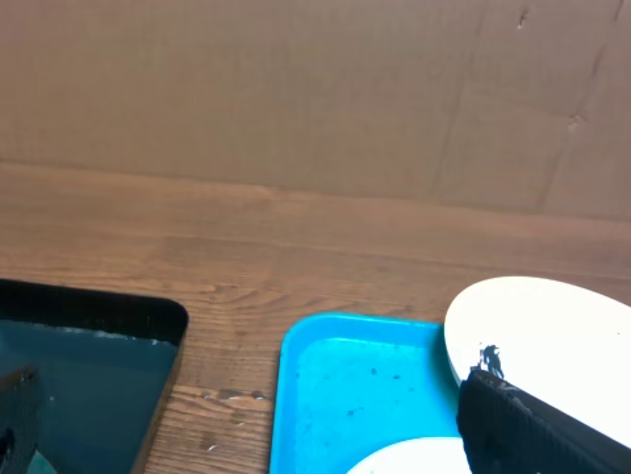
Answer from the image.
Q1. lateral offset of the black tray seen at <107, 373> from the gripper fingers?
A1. Just about 10.4 cm to the left.

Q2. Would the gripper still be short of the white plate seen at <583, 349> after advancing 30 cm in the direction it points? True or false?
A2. False

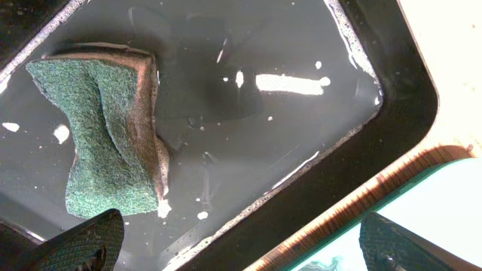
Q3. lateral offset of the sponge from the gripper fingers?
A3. Just about 7.2 cm to the left.

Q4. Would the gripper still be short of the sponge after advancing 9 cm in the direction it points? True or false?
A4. False

